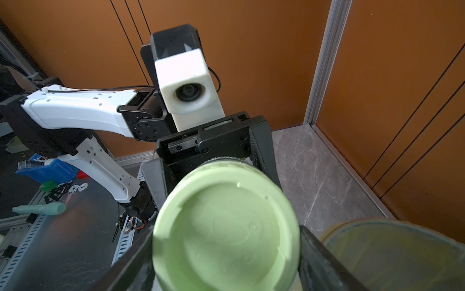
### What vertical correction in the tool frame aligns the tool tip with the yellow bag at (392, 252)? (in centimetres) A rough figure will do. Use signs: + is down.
17

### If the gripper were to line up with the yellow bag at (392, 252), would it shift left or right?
right

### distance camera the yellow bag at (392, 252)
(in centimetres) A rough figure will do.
25

